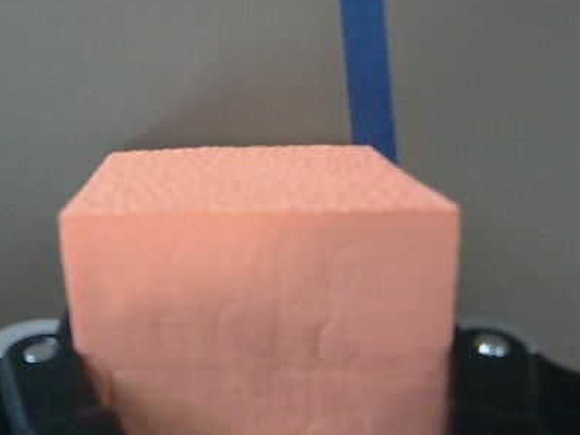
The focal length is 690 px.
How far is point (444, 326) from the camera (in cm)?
10.5
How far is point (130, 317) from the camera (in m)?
0.106
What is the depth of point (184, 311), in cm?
10.5
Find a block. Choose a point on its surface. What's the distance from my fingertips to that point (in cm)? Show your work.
Where the fingertips would meet: pixel (245, 287), depth ~ 15.9 cm
Block: pixel (261, 292), depth ~ 10.4 cm
Forward = object depth - fingertip depth = 10.4 - 15.9 = -5.5 cm
Right of the fingertips ~ -0.2 cm
Down from the fingertips ~ -1.3 cm
Straight-line distance = sqrt(forward**2 + right**2 + down**2) = sqrt((-5.5)**2 + (-0.2)**2 + (-1.3)**2) = 5.7 cm
